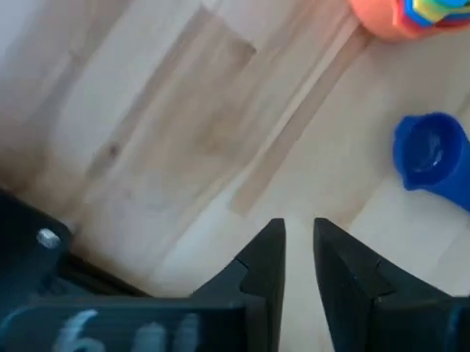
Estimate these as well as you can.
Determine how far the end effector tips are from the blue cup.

About 171 mm

